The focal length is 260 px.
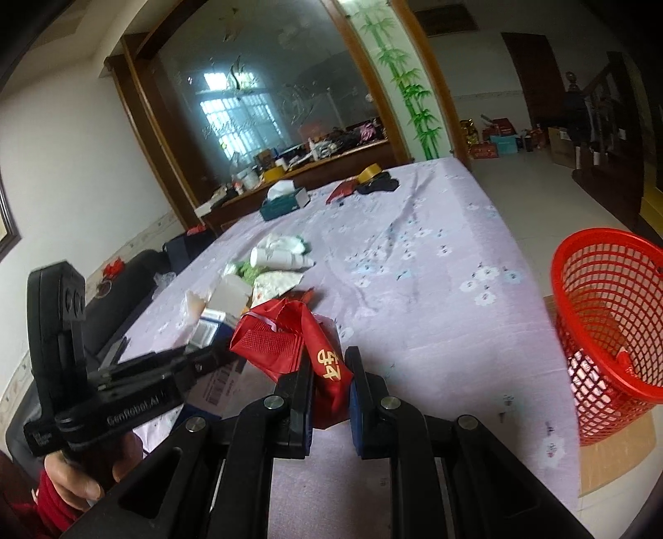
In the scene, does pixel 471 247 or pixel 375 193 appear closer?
pixel 471 247

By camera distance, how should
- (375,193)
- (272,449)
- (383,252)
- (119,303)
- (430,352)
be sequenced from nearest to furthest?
(272,449) < (430,352) < (383,252) < (375,193) < (119,303)

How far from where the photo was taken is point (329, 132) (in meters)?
1.037

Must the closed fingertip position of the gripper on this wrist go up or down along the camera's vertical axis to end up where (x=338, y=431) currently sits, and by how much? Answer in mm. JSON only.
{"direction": "down", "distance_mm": 69}

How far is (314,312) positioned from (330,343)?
188mm

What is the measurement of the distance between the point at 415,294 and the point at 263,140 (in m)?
1.296

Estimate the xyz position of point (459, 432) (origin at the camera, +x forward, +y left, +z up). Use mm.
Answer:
(65, -43, -47)

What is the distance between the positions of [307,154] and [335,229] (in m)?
0.750

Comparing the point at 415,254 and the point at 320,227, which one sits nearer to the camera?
the point at 415,254

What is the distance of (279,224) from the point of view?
689 millimetres

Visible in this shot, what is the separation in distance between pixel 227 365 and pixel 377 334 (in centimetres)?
13.7

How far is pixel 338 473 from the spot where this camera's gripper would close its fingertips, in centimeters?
8.6

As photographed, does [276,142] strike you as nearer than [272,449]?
No

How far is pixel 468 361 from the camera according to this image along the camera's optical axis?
16.3 centimetres

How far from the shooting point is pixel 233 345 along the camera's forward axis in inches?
5.45

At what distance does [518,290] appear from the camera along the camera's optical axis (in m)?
0.188

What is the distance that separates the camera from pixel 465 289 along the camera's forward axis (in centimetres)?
22.3

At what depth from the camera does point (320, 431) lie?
0.558 ft

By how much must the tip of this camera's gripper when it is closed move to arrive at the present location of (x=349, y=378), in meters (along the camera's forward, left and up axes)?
(-0.026, -0.008, -0.003)

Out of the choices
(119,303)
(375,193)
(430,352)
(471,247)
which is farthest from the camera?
(119,303)

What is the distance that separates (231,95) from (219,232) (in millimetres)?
859

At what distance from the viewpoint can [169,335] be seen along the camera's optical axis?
0.429 metres

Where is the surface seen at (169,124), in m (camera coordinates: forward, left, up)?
(1.172, 1.031, 1.064)

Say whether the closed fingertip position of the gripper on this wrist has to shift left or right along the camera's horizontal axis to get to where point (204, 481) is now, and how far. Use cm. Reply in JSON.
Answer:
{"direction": "left", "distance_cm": 3.8}

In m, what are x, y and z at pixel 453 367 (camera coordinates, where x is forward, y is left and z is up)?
(0.166, -0.094, -0.060)

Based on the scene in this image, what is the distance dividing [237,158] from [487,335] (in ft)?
5.069

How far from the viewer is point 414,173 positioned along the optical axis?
2.057ft
